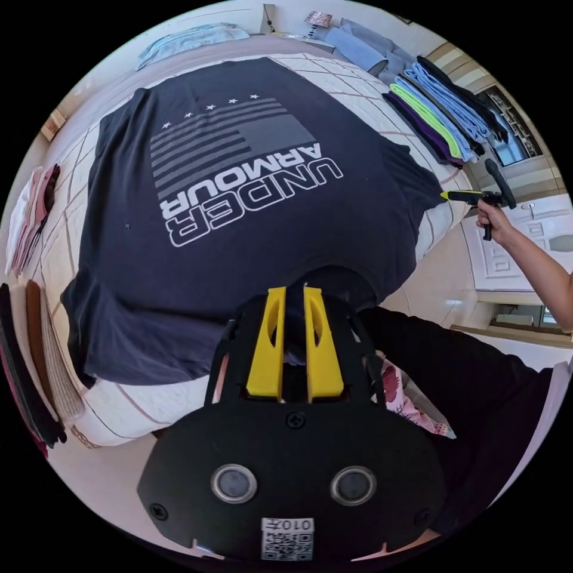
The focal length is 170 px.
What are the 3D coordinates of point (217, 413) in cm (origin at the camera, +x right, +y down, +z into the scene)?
(-2.5, 4.3, 4.6)

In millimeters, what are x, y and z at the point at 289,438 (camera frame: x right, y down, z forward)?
(0, 46, 41)

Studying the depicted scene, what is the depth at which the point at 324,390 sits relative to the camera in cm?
6.1

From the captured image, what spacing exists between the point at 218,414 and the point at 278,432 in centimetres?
2.2

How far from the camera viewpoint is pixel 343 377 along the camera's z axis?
6.6 cm

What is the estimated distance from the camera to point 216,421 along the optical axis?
0.04 m

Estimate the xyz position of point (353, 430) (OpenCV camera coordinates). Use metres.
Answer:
(0.021, 0.046, 0.042)

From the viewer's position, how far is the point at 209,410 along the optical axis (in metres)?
0.05

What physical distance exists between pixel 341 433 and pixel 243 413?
0.03 m

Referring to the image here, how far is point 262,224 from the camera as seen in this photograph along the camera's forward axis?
0.15 m

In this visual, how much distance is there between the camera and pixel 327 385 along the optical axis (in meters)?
0.06

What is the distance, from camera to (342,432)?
1.63 inches

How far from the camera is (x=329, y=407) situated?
0.161 ft

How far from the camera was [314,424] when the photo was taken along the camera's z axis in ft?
0.14
